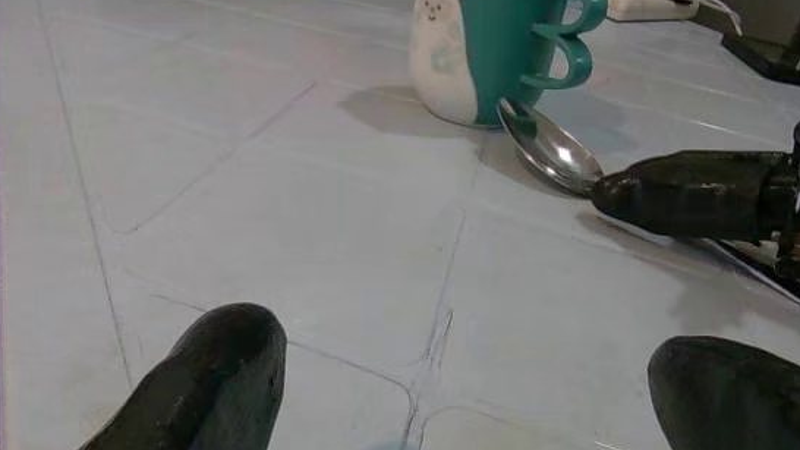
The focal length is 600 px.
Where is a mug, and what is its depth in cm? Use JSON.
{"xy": [473, 34], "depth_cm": 29.0}
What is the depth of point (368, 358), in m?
0.171
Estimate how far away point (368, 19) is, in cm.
48.0
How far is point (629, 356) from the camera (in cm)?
18.7
